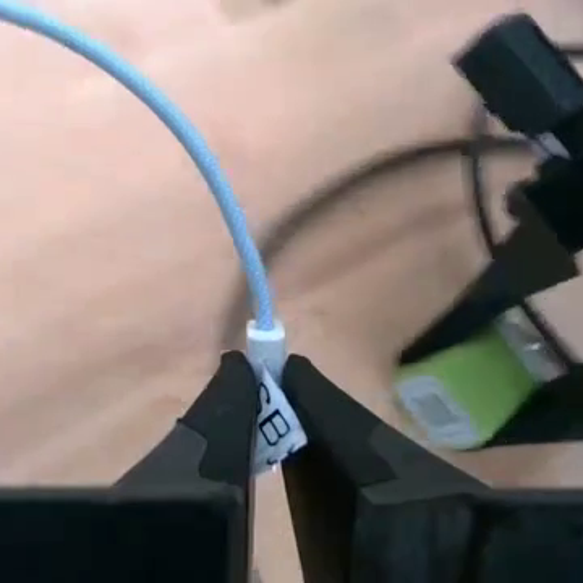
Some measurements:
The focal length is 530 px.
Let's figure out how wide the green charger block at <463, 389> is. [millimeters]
32 millimeters
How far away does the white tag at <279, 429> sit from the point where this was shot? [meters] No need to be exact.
0.09 meters
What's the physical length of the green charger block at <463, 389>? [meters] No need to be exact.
0.04 meters
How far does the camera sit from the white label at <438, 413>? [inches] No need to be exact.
8 inches
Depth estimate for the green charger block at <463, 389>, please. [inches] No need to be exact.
7 inches
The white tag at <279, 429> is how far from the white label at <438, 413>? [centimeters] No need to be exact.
13 centimeters
